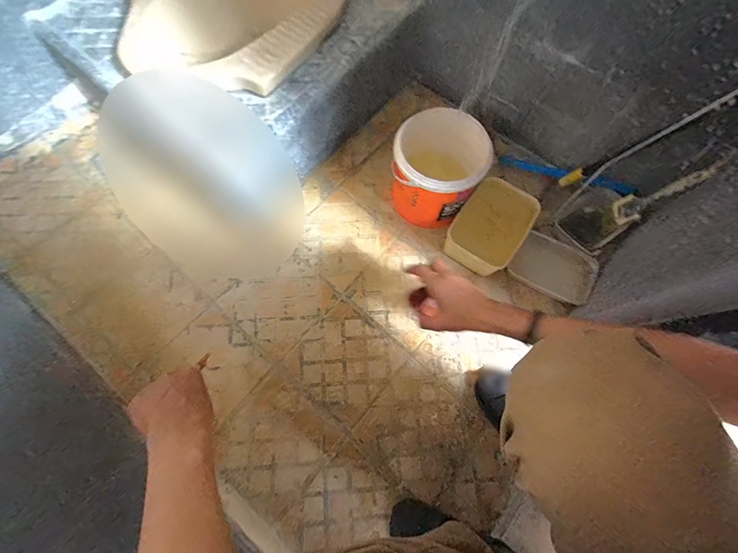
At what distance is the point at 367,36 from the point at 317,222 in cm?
41.5

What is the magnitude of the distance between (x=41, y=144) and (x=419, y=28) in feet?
3.209

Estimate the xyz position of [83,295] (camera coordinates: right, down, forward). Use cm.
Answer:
(-61.9, 4.2, 68.9)

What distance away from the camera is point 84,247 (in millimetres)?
727

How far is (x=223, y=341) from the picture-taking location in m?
0.672

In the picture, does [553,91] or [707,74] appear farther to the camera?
[553,91]

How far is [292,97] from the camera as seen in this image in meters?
0.631

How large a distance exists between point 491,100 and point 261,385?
859 millimetres

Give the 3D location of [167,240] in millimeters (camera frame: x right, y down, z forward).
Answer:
(-469, -84, 742)

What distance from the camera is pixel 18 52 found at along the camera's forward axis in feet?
2.268

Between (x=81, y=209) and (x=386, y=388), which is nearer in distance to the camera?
(x=386, y=388)

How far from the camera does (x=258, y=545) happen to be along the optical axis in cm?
56.2

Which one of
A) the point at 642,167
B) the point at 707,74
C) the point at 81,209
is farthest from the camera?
the point at 81,209

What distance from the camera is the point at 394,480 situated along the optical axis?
0.593m

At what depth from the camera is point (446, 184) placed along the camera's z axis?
1.947ft

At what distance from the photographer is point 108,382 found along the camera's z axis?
62.4 centimetres

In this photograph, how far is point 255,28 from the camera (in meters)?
0.819

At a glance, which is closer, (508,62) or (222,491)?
(222,491)

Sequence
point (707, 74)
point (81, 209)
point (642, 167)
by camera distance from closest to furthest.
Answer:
point (707, 74) → point (642, 167) → point (81, 209)

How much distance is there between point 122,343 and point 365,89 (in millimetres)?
777

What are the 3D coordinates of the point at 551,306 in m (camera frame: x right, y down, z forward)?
(0.390, 0.064, 0.682)

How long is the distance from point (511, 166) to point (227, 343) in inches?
30.89

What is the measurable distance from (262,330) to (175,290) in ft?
0.726
